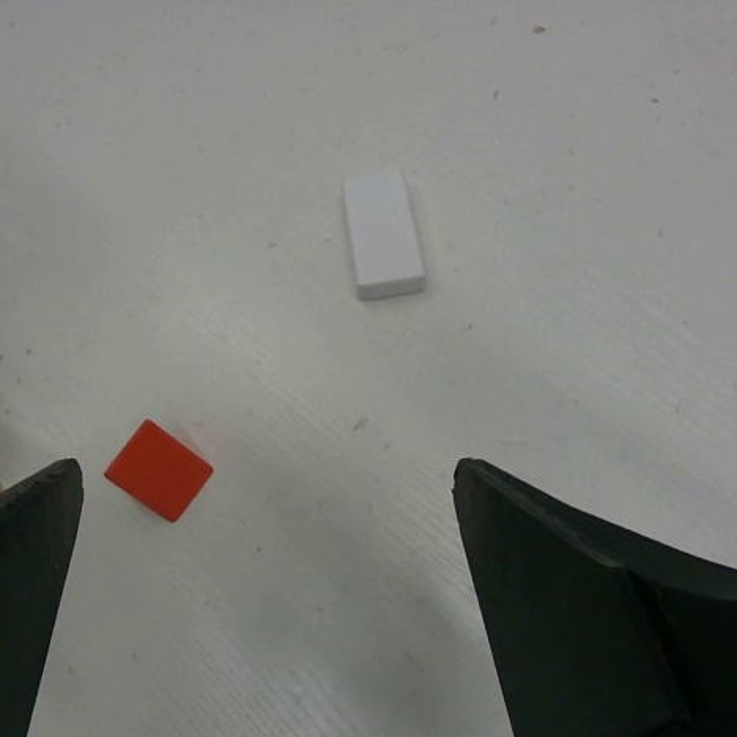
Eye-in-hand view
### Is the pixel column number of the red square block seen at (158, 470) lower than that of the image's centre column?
yes

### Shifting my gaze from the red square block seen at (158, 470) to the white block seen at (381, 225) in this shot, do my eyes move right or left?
right

